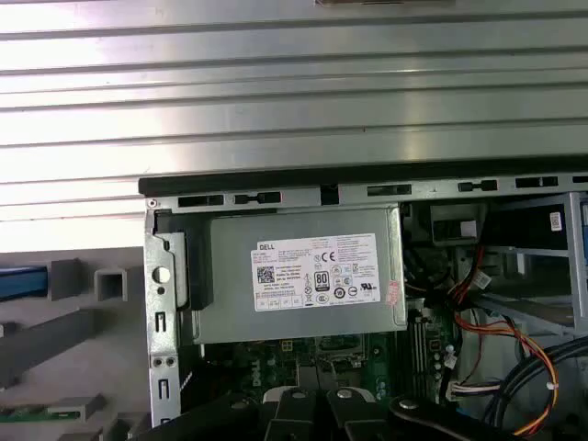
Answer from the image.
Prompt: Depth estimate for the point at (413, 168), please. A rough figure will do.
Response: 22 centimetres

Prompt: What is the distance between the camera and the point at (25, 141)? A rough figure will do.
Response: 38 centimetres

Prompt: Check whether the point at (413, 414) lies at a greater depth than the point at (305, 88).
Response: nope

